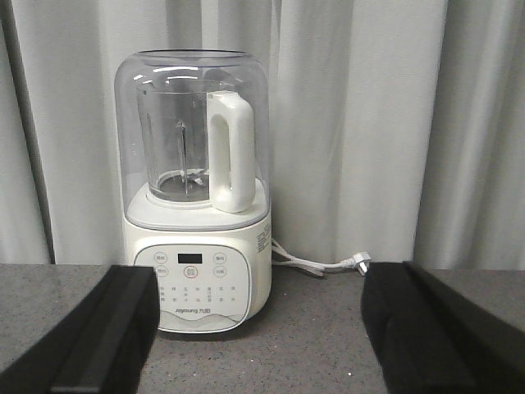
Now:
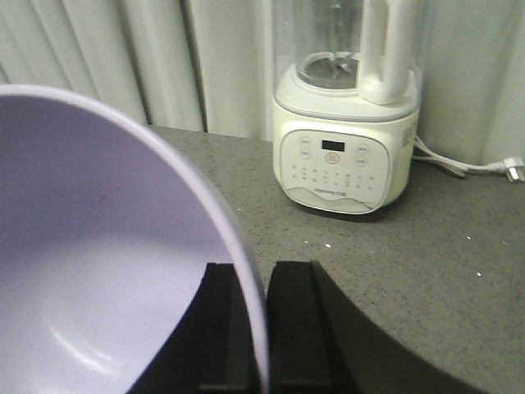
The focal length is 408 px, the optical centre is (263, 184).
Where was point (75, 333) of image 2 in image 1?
out of view
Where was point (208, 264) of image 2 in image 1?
out of view
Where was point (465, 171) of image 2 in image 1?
[322, 270]
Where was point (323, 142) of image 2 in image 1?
[179, 256]
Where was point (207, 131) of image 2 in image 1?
[54, 261]
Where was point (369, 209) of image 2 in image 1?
[235, 323]
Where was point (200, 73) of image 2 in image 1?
[44, 197]
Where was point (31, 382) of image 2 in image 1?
out of view
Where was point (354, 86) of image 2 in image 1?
[208, 198]
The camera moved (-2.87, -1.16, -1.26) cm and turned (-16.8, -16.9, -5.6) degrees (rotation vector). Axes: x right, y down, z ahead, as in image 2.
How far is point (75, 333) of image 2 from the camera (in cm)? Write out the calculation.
In image 1: out of view, so can't triangulate
Estimated depth: about 16.4 cm
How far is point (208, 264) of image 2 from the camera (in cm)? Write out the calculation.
In image 1: out of view, so can't triangulate
Estimated depth: about 11.3 cm
